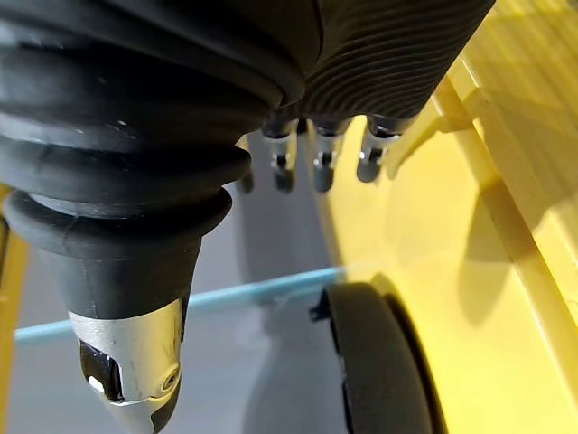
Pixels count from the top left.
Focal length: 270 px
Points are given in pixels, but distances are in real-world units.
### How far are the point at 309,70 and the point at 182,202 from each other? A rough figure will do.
around 5 cm

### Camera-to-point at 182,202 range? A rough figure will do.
around 7 cm

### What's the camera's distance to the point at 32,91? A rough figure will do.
around 4 cm

